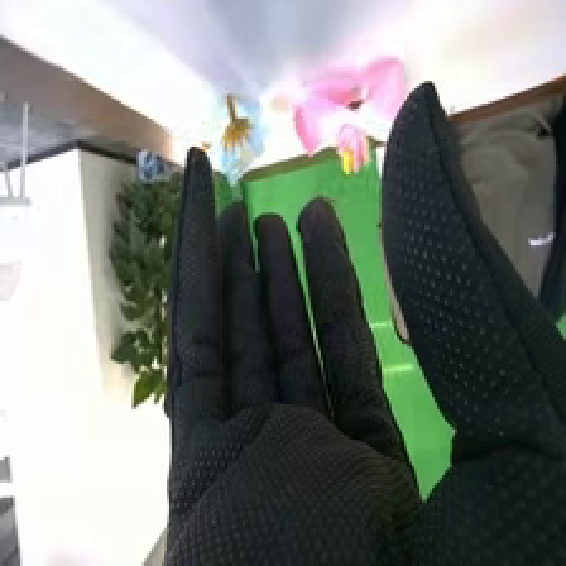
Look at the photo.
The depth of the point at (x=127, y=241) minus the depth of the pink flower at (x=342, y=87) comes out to 2.69 m.
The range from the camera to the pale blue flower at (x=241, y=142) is 0.16 m.
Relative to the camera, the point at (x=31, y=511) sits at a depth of 2.84 m.
